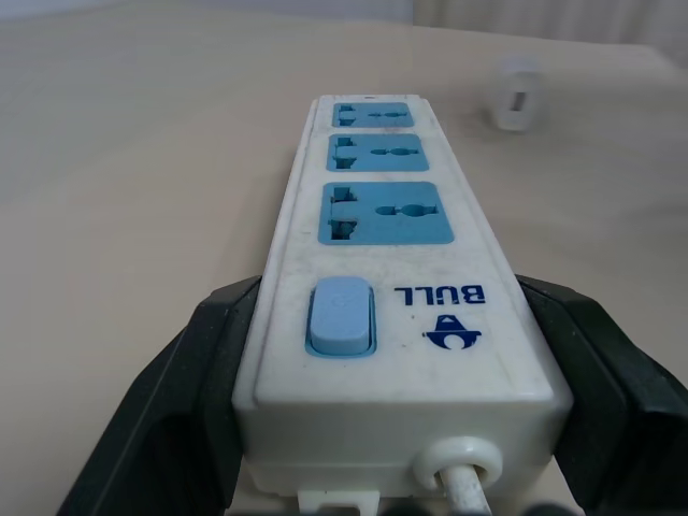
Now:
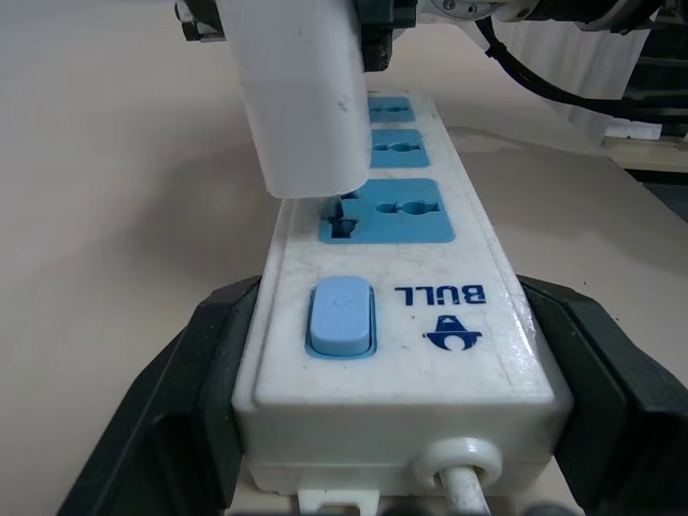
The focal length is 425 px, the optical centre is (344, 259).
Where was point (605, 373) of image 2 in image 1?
on the gripper
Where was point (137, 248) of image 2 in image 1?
hidden
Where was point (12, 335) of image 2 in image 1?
hidden
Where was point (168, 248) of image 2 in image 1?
hidden
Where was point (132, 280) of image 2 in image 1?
hidden
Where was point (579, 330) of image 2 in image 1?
on the gripper
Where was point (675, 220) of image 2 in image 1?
out of view
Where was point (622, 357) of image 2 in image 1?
on the gripper
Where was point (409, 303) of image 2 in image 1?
moved
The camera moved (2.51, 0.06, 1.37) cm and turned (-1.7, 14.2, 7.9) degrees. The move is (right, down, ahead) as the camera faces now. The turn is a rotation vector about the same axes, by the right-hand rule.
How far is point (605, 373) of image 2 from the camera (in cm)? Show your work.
Same point in image 1: it moves with the camera, so can't triangulate
Depth: about 6.2 cm
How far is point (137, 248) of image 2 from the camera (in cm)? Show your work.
Same point in image 1: hidden, so can't triangulate
Depth: about 15.2 cm
